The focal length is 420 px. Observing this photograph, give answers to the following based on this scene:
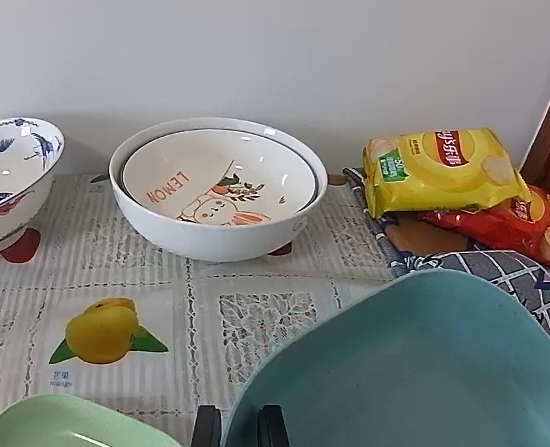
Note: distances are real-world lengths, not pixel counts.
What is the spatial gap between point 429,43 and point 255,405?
0.496m

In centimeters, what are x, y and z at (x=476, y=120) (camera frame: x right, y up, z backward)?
(29.3, 16.4, -54.7)

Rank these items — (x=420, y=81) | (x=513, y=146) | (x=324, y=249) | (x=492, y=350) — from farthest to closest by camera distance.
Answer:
(x=513, y=146)
(x=420, y=81)
(x=324, y=249)
(x=492, y=350)

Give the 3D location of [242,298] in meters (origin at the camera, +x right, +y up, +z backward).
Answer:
(-0.027, -0.061, -0.332)

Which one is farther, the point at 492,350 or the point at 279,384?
the point at 492,350

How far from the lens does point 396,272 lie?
1.281 ft

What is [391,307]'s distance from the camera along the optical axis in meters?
0.143

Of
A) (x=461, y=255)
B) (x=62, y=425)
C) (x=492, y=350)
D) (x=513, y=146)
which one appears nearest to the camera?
(x=492, y=350)

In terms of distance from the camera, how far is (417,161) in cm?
43.0

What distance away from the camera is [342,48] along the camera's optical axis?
0.451 meters

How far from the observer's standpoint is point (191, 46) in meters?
0.413

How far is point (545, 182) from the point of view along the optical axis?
59.0cm

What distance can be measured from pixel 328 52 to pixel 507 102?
29.6cm

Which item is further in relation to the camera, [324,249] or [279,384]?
[324,249]

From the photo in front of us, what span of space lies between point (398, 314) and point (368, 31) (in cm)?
40.1

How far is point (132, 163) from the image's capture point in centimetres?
37.9

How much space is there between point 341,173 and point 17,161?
0.393 metres

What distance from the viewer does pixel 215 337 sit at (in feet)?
0.988

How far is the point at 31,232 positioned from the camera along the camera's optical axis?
364 millimetres

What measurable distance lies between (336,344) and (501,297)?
2.90 inches

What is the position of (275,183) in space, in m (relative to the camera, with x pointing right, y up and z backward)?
(0.001, 0.042, -0.431)

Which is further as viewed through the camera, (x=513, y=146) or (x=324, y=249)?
(x=513, y=146)

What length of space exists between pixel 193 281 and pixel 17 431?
18.4cm
